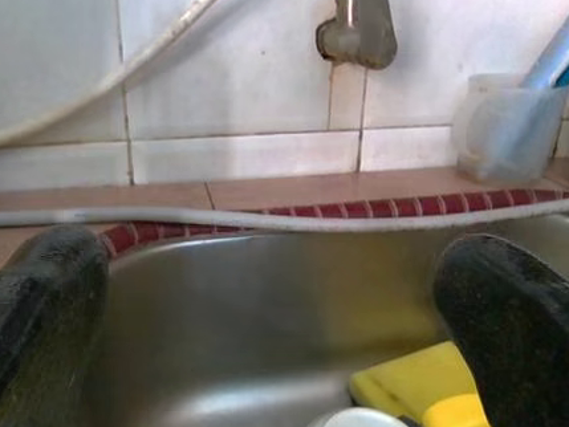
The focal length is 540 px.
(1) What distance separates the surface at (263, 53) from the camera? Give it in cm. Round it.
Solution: About 40 centimetres.
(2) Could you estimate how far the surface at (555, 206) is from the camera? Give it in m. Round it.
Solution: 0.41 metres, roughly.
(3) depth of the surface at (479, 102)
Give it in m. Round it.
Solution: That's 0.42 metres.
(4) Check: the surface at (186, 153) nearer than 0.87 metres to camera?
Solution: yes
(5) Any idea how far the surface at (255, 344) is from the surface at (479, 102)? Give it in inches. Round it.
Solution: About 10 inches.
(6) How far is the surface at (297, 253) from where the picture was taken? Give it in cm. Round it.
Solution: Its depth is about 37 centimetres.
